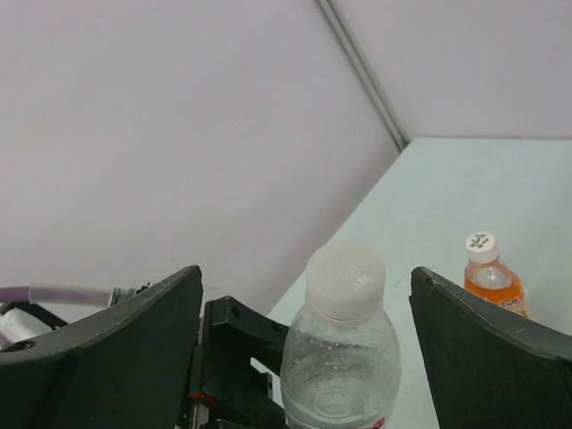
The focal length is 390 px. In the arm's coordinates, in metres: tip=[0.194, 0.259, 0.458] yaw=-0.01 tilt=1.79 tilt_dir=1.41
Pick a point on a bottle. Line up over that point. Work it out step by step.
Bottle: pixel (340, 367)
Where the gripper would land: (326, 300)
Offset right in the image ≈ -0.022 m (measured in the arm's xy plane; from this camera angle, the point appears right of the landing spot)
Offset up in the image ≈ 0.005 m (measured in the arm's xy plane; from this camera angle, the point appears below the landing spot)
Image right, in the arm's axes = (cos(yaw), sin(yaw)) = (cos(-0.01), sin(-0.01)) = (1.000, -0.010)
Image up, in the arm's axes = (-sin(yaw), cos(yaw)) = (0.010, 1.000)
Move = offset right × image right + offset up × image up = -0.022 × (1.000, -0.010) + 0.005 × (0.010, 1.000) = (-0.022, 0.005) m
New position = tip + move = (0.194, 0.259) + (-0.022, 0.005) = (0.172, 0.264) m
Distance to move = √((-0.022)² + 0.005²) = 0.023 m
Lined up before the move (within 0.02 m)? 0.023 ≥ 0.02, so no
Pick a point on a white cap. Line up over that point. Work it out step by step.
White cap: pixel (345, 272)
Where the gripper would land: (326, 300)
Offset right in the image ≈ 0.011 m
Offset up in the image ≈ 0.007 m
Image right, in the arm's axes = (cos(yaw), sin(yaw)) = (cos(-0.01), sin(-0.01)) = (1.000, -0.010)
Image up, in the arm's axes = (-sin(yaw), cos(yaw)) = (0.010, 1.000)
Move = offset right × image right + offset up × image up = 0.011 × (1.000, -0.010) + 0.007 × (0.010, 1.000) = (0.011, 0.007) m
New position = tip + move = (0.194, 0.259) + (0.011, 0.007) = (0.205, 0.266) m
Distance to move = √(0.011² + 0.007²) = 0.013 m
Lined up before the move (within 0.02 m)? 0.013 < 0.02, so yes
